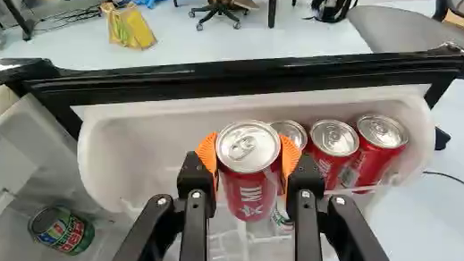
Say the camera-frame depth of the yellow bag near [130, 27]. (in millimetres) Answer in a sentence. Looking through the camera, the yellow bag near [130, 27] is about 1789 millimetres away.
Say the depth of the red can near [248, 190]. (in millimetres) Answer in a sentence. Looking through the camera, the red can near [248, 190] is about 181 millimetres away.
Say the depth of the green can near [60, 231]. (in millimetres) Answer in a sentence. Looking through the camera, the green can near [60, 231] is about 376 millimetres away.
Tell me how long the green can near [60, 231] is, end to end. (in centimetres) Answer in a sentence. At its longest, the green can near [60, 231] measures roughly 12.0 centimetres.
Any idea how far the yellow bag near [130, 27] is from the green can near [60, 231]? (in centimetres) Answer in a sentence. The real-world distance between the yellow bag near [130, 27] and the green can near [60, 231] is approximately 180.7 centimetres.
